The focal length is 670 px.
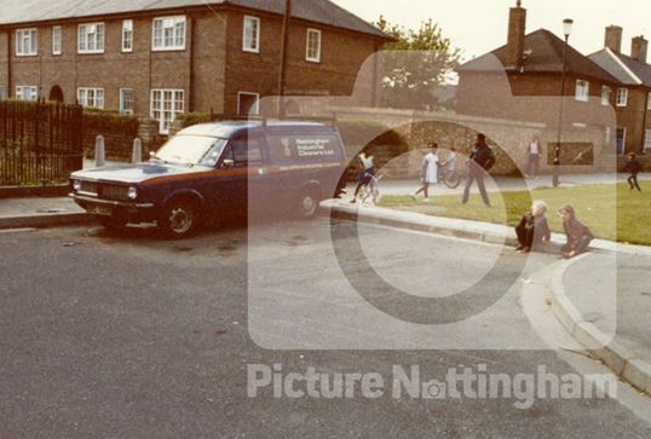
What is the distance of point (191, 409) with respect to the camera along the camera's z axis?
4.70 metres

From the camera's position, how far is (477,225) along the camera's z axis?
45.5ft

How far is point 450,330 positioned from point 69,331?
3.58m

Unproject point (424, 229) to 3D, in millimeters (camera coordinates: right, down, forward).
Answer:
(2106, 204, 13919)

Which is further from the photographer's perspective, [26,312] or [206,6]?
[206,6]

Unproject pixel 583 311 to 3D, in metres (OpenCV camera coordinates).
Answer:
(2.84, 1.01, 6.97)

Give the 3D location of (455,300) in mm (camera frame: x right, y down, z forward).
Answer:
(1622, 1006, 8104)

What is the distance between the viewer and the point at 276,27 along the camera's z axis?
32.3m

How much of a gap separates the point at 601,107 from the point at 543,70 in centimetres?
613

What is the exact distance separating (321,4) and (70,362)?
32873 millimetres

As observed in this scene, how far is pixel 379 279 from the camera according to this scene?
356 inches

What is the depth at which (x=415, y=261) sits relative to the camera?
10473 millimetres

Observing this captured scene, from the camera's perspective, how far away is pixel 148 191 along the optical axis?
11.3 meters

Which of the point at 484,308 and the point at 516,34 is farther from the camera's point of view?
the point at 516,34

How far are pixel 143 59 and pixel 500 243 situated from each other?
1034 inches

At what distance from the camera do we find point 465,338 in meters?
6.50

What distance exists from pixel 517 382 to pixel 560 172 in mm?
31289

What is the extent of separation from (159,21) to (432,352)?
30609 mm

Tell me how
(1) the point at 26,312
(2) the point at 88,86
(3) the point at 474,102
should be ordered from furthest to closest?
(3) the point at 474,102 → (2) the point at 88,86 → (1) the point at 26,312

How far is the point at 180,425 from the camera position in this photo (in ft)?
14.6

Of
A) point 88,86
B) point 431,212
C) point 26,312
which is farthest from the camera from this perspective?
point 88,86

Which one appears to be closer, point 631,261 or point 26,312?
point 26,312

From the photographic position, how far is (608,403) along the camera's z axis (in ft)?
15.7
